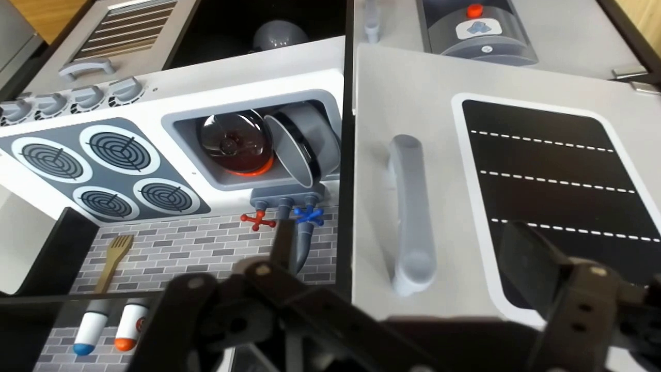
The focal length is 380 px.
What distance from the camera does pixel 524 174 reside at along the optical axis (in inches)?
10.43

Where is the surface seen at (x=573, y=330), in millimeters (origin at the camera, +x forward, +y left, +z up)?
(83, -54, -31)

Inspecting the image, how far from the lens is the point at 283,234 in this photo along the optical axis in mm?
140

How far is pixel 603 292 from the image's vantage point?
0.103m

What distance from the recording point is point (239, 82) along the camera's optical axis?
49.8 cm

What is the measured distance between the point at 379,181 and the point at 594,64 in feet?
1.001

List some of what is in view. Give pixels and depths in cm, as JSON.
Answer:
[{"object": "handle", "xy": [413, 206], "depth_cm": 20.3}, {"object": "sink", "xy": [191, 155], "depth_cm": 59.6}]

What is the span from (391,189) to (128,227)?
2.344ft

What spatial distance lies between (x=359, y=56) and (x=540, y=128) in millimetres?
157

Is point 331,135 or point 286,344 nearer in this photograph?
point 286,344

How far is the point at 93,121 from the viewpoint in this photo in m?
0.549

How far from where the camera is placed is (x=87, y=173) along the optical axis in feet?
2.135

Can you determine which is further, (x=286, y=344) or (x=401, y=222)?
(x=401, y=222)

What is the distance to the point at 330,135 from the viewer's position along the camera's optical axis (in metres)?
0.530

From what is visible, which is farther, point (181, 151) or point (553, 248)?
point (181, 151)

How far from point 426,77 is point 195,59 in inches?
19.53

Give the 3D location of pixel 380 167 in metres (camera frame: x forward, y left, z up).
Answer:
(0.252, -0.033, 0.014)

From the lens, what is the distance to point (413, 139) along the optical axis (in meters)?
0.236
